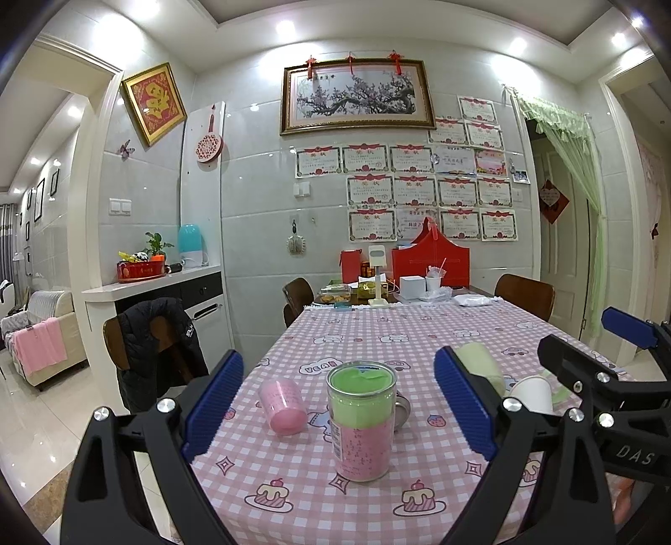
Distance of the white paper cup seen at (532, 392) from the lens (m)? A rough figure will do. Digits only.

0.25

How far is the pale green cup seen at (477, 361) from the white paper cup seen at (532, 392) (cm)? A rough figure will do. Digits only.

11

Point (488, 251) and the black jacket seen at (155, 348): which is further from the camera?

point (488, 251)

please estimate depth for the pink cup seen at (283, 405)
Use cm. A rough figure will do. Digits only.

31

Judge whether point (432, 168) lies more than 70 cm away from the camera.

yes

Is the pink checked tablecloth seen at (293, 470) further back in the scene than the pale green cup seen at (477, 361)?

no

